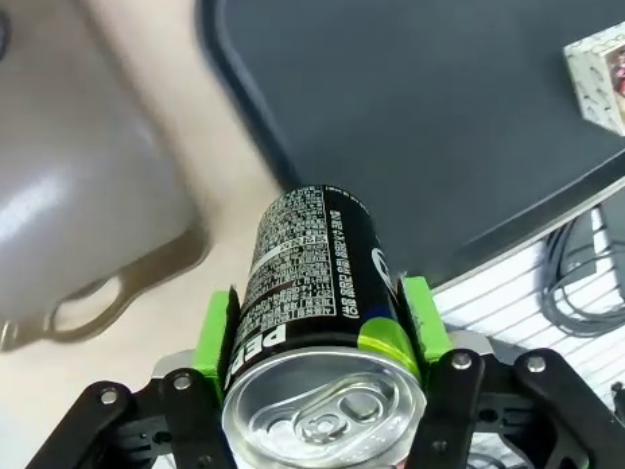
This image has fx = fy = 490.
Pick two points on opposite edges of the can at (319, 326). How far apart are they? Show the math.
Physical size ≈ 4.2 cm
Opposite edges: (236, 332), (400, 322)
Apparent size = √((400 − 236)² + (332 − 322)²) = 164 px
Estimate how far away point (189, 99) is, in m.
0.317
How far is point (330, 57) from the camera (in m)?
0.298
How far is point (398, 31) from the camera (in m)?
0.288
